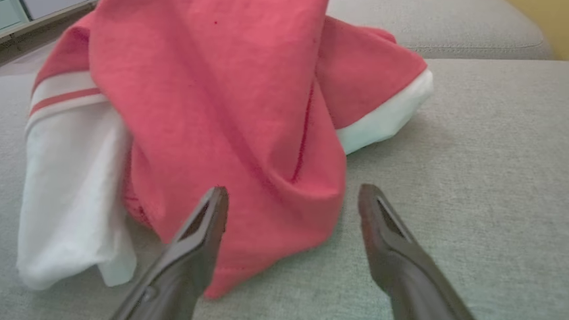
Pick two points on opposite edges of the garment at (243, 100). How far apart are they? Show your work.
Actual size: about 21.2 cm
Endpoints: (31, 90), (418, 109)
Size in pixels = sqrt((418 - 31)^2 + (109 - 90)^2) = 387 px
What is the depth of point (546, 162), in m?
0.195
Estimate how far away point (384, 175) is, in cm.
19.5
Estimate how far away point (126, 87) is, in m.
0.145
